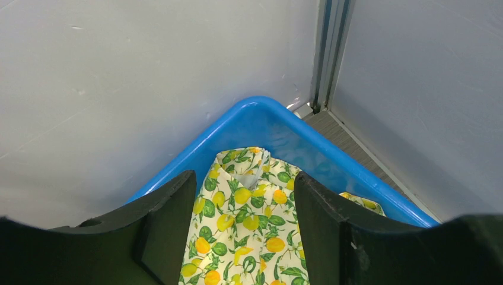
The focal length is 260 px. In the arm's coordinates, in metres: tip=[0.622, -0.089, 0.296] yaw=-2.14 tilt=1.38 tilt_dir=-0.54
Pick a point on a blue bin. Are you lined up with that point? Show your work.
Blue bin: at (261, 119)
Going straight down, the gripper lands at: (275, 236)
Error right in the image ≈ -0.007 m
Error up in the image ≈ 0.154 m
Image right, in the arm's axes = (cos(yaw), sin(yaw)) = (cos(-2.14), sin(-2.14)) = (-0.539, -0.842)
Image up, in the arm's axes = (-sin(yaw), cos(yaw)) = (0.842, -0.539)
Move = error right × image right + error up × image up = -0.007 × (-0.539, -0.842) + 0.154 × (0.842, -0.539) = (0.133, -0.077) m
Goal = tip + move = (0.622, -0.089) + (0.133, -0.077) = (0.755, -0.166) m
Distance to move = √(0.133² + (-0.077)²) = 0.154 m
Lined up (within 0.02 m)? 0.154 ≥ 0.02, so no
